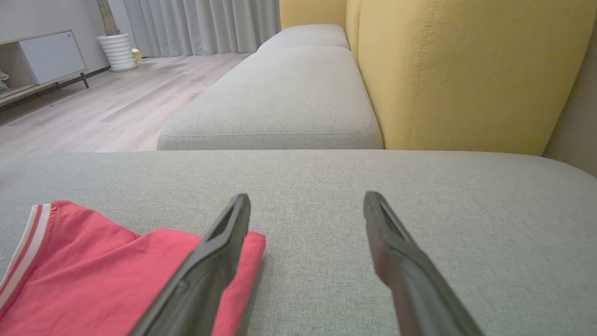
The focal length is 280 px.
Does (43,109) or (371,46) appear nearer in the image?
(371,46)

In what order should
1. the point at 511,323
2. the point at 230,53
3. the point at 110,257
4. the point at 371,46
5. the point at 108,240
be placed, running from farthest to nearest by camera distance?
the point at 230,53 > the point at 371,46 > the point at 108,240 > the point at 110,257 > the point at 511,323

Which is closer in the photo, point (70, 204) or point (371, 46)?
point (70, 204)

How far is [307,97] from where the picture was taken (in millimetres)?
763

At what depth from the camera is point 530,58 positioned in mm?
467

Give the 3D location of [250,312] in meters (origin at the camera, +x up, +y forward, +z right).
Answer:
(-0.120, 0.228, -0.040)

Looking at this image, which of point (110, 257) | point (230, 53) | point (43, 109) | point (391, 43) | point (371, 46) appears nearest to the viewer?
point (110, 257)

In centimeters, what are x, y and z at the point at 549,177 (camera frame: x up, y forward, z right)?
(-1.4, 38.5, 35.7)

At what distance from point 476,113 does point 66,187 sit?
0.706 metres

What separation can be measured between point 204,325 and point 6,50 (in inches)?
119.15

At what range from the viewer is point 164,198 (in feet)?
1.209

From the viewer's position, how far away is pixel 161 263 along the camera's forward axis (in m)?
0.237

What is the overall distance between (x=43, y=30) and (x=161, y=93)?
140.7 cm

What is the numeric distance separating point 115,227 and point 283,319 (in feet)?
0.604

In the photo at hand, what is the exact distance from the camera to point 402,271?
73mm

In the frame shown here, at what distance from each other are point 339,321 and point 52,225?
270 mm

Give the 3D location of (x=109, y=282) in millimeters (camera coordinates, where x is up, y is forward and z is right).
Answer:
(-94, 226, -155)

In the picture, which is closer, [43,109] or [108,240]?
[108,240]

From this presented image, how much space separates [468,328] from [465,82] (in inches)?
21.54

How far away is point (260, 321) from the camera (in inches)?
8.76

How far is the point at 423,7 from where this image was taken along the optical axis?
0.489 m

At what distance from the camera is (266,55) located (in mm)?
1344

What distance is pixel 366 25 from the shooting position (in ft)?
3.792
